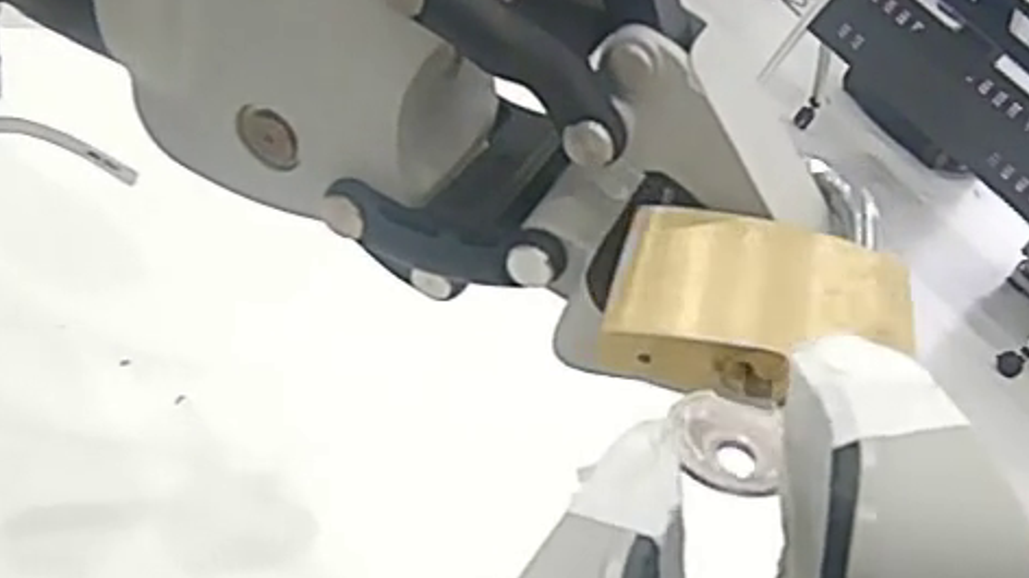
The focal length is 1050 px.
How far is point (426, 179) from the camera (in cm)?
17.7
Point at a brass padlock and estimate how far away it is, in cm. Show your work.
Location: (711, 304)
Edge pixels: (748, 399), (774, 222)
Size in the image = √((774 − 748)² + (399 − 222)²) = 179 px
True size ≈ 2.8 cm
Distance = focal length × true size / size in the image = 1050 × 2.8 / 179 = 16.4 cm
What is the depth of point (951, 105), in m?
2.950
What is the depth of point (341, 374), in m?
0.431
